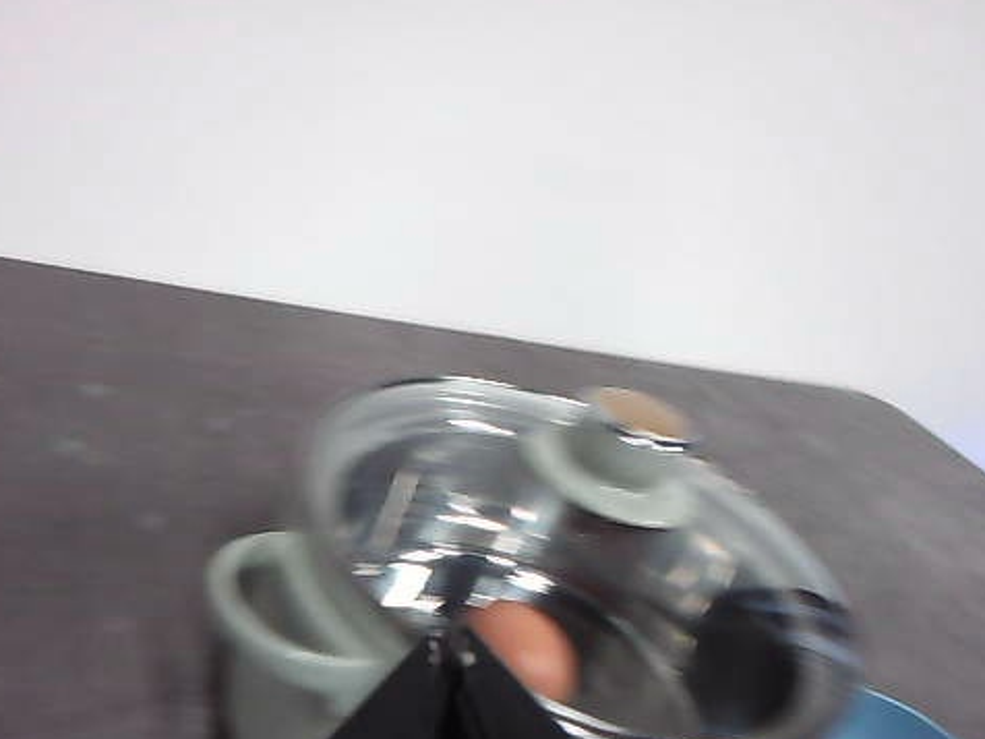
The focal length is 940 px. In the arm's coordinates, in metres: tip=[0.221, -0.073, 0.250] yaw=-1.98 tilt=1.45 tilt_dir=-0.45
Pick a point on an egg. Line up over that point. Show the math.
Egg: at (522, 646)
Where the gripper would land: below the picture
Gap right in the picture ≈ 0.086 m
Gap up in the picture ≈ 0.227 m
Picture right, in the arm's axes = (cos(yaw), sin(yaw)) = (cos(-1.98), sin(-1.98)) = (-0.398, -0.917)
Picture up, in the arm's axes = (-sin(yaw), cos(yaw)) = (0.917, -0.398)
Move = gap right × picture right + gap up × picture up = 0.086 × (-0.398, -0.917) + 0.227 × (0.917, -0.398) = (0.174, -0.169) m
Goal = tip + move = (0.221, -0.073) + (0.174, -0.169) = (0.395, -0.242) m
Length of the move = √(0.174² + (-0.169)²) = 0.243 m
Already lined up (within 0.02 m)? 0.243 ≥ 0.02, so no
